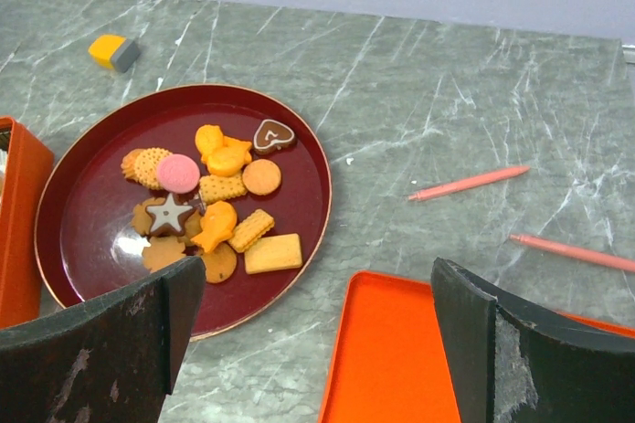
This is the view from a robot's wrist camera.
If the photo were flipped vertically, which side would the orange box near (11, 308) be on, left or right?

left

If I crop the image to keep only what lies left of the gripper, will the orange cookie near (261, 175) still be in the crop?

yes

